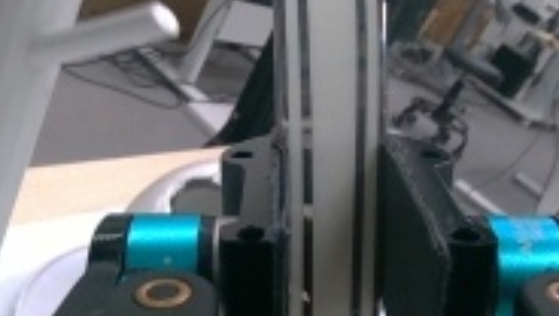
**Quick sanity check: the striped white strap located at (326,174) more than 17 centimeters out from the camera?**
No

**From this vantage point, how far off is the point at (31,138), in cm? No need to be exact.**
Close to 18 centimeters.

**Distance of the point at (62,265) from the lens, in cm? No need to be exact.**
Maybe 36 centimeters.

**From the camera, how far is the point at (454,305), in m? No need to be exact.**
Close to 0.08 meters.

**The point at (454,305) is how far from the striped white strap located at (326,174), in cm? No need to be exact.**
Estimated: 3 centimeters.

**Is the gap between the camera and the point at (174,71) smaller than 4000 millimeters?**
Yes

